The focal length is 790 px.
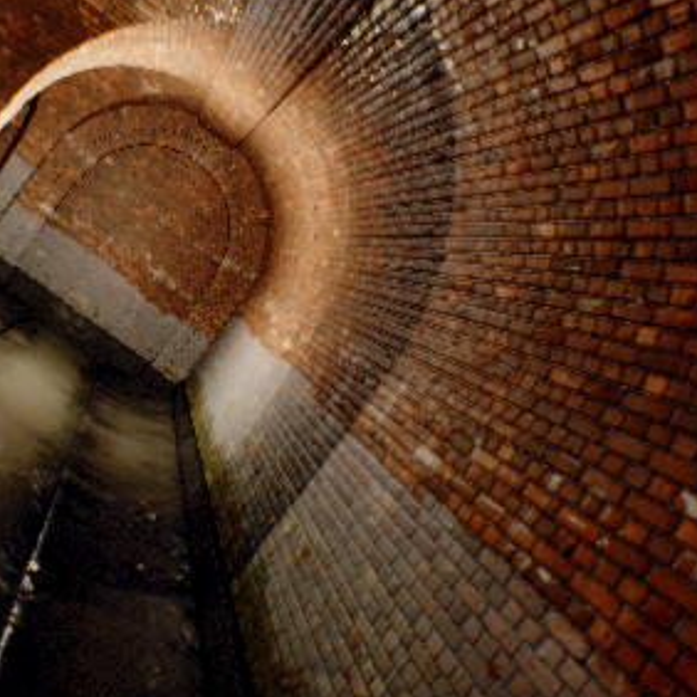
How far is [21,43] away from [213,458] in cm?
552

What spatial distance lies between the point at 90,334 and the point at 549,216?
38.4 feet

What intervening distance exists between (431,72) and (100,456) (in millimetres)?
5792

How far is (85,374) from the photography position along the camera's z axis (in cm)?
1301

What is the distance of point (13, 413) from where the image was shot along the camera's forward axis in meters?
8.56

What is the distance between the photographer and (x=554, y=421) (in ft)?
13.4

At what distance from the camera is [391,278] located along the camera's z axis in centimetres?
717

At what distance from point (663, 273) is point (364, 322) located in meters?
4.02

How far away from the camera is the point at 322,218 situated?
398 inches

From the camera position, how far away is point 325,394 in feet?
24.2

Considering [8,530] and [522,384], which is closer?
[522,384]

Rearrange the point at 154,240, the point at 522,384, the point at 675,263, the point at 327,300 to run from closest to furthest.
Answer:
1. the point at 675,263
2. the point at 522,384
3. the point at 327,300
4. the point at 154,240

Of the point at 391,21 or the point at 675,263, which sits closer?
the point at 675,263

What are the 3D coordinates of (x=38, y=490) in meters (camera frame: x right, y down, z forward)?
(-2.97, 1.36, 7.16)

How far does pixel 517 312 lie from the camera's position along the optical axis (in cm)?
482

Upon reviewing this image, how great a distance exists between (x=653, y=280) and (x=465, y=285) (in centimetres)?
197

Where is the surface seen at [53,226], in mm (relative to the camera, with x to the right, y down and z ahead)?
(-5650, -2339, 14227)

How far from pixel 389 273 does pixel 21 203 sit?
919 cm

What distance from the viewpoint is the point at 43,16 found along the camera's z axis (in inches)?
342

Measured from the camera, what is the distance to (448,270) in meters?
5.95

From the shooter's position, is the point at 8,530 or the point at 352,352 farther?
the point at 352,352

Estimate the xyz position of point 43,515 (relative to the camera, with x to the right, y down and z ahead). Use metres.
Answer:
(-2.74, 1.49, 6.72)

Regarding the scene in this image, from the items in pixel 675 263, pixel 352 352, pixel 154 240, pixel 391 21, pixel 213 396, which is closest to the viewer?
pixel 675 263
